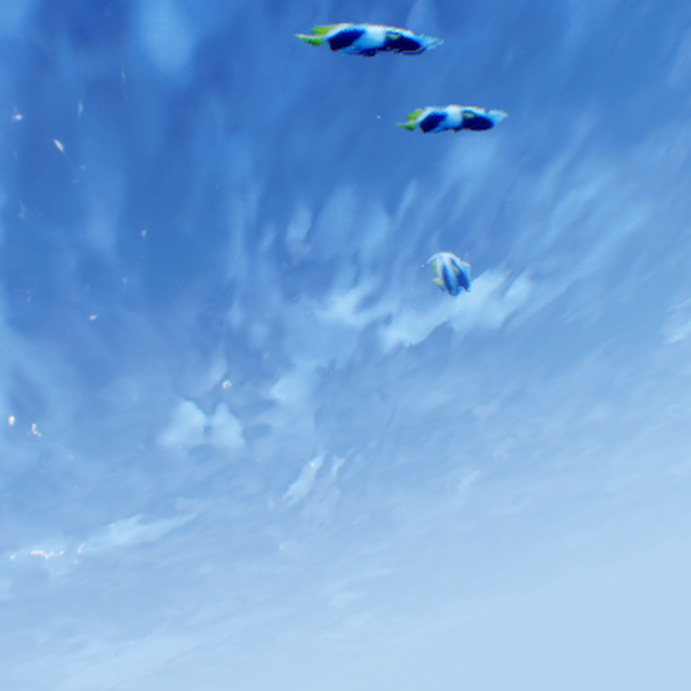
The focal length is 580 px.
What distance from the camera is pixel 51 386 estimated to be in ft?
41.9

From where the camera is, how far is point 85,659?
1239 inches

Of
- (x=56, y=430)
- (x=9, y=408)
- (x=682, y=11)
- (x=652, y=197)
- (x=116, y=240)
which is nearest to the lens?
(x=116, y=240)

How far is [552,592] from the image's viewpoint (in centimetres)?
6692

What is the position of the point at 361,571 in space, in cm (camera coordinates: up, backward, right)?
(-1283, -3523, 60)

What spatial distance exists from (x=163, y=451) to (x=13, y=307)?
7546mm

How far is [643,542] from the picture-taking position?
5849 cm

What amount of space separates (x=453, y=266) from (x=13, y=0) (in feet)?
21.8

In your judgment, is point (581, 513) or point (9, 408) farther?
point (581, 513)

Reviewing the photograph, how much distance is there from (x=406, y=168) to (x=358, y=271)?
284 cm

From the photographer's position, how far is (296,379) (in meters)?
16.3

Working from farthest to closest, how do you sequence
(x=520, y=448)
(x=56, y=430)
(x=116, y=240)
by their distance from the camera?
(x=520, y=448), (x=56, y=430), (x=116, y=240)

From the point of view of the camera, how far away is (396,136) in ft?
35.4

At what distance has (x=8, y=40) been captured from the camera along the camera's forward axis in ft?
22.5

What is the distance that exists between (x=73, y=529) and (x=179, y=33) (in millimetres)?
16869

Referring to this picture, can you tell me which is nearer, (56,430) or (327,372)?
(56,430)

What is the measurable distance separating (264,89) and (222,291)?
473 cm

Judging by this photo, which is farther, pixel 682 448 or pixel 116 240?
pixel 682 448

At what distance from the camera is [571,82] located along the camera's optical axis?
11.4 meters

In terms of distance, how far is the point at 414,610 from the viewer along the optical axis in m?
50.5

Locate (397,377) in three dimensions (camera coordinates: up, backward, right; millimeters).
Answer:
(-908, -18293, 1449)

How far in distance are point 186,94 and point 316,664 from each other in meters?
59.2

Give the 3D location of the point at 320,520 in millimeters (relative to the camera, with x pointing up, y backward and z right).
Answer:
(-7517, -26132, -1320)
